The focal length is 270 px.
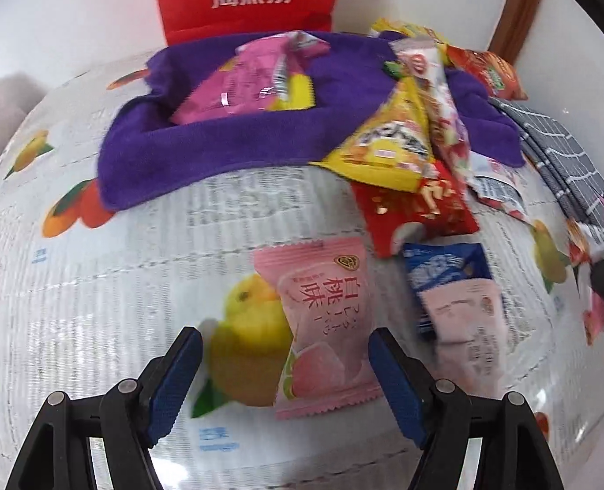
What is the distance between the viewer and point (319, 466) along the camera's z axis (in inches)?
3.44

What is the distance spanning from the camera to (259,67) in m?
0.154

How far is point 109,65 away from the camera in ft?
0.944

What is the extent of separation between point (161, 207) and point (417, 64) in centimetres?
18.1

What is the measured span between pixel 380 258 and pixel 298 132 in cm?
8.8

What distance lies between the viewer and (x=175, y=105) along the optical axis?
18.3cm

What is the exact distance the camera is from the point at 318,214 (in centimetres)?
15.7

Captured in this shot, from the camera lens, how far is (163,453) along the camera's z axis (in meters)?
0.082

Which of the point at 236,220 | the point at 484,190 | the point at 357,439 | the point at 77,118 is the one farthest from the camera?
the point at 77,118

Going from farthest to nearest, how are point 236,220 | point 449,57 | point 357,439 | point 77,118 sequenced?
point 449,57 > point 77,118 > point 236,220 > point 357,439

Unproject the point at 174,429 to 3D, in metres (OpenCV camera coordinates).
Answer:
(-0.055, 0.081, 0.089)

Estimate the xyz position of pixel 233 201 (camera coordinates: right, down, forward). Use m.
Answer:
(-0.041, -0.027, 0.157)

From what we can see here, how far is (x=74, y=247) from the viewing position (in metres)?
0.130

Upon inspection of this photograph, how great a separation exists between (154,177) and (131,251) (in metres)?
0.048

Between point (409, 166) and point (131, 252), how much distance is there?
0.156 metres

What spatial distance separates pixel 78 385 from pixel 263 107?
0.671ft

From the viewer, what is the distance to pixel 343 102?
221 millimetres

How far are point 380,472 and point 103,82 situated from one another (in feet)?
1.626

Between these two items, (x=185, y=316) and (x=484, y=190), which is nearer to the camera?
(x=185, y=316)

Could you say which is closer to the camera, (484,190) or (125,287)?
(125,287)

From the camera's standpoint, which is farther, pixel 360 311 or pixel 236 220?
pixel 236 220

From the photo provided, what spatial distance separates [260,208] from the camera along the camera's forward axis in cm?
15.6

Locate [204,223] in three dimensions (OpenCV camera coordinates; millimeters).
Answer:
(-56, -13, 147)
